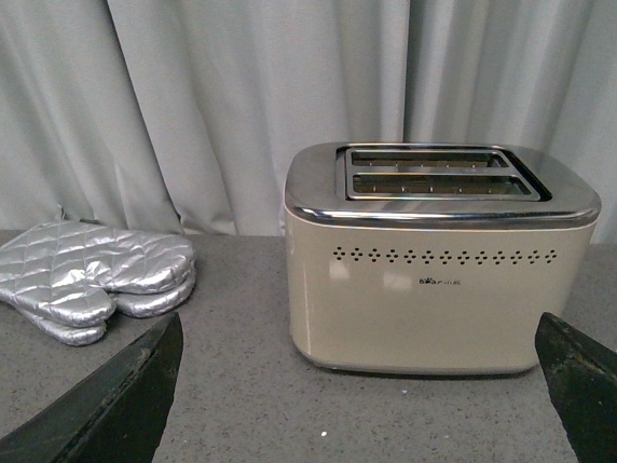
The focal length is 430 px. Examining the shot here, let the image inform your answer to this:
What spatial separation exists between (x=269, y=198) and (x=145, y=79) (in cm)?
22.1

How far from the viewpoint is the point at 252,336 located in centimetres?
45.3

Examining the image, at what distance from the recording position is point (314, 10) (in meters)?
0.458

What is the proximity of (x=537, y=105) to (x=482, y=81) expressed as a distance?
7.2 centimetres

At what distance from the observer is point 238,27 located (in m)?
0.507

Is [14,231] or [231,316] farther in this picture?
[14,231]

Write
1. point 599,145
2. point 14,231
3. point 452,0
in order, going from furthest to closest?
1. point 14,231
2. point 599,145
3. point 452,0

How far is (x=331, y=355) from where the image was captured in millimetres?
390

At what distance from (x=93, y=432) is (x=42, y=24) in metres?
0.567

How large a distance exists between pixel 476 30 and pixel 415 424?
1.421ft

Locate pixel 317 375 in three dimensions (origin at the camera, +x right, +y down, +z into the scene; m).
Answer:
(0.009, 0.136, 0.408)

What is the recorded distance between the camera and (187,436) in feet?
1.168

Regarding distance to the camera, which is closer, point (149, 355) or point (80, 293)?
point (149, 355)

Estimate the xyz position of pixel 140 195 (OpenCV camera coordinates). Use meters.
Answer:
(-0.231, -0.049, 0.594)

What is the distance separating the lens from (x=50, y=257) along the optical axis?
522mm

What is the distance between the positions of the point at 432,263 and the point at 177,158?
1.205 ft

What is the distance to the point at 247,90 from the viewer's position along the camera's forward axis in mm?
549

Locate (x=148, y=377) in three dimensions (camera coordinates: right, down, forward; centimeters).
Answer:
(-3.0, 2.8, 8.2)

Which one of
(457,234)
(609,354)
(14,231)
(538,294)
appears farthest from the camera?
(14,231)

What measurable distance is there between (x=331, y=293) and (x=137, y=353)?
274 mm

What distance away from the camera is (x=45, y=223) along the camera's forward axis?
0.592m

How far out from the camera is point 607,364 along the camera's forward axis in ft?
0.257
